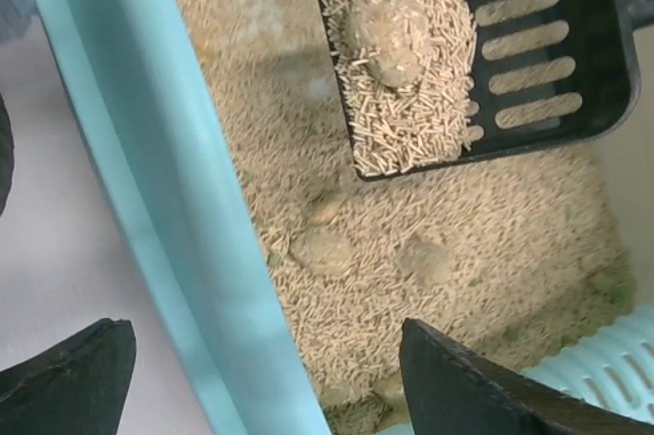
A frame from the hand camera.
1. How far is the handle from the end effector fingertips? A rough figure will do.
0.20 m
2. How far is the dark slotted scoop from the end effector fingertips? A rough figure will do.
0.19 m
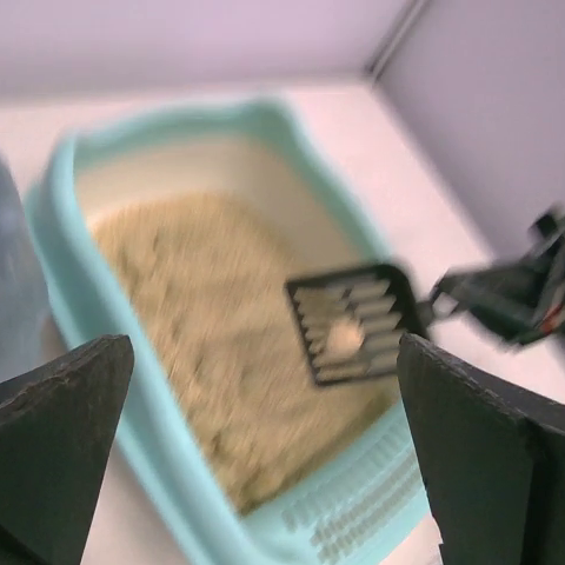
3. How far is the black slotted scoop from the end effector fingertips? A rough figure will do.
0.25 m
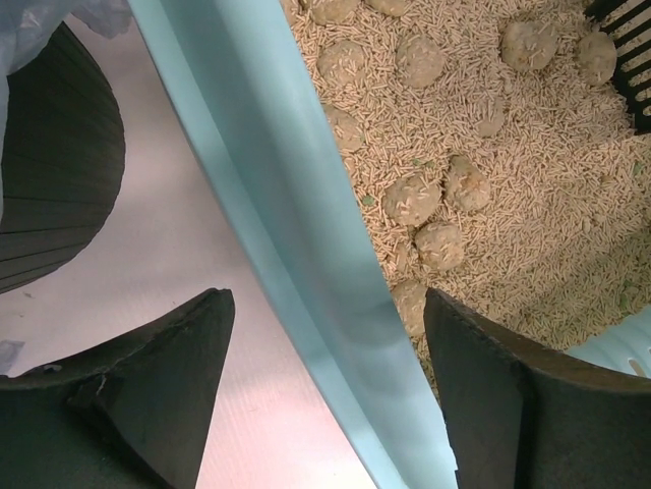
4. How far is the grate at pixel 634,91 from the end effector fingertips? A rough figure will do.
0.28 m
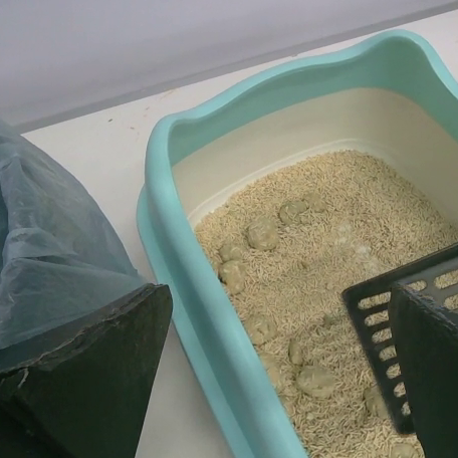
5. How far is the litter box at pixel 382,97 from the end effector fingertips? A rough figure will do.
0.34 m
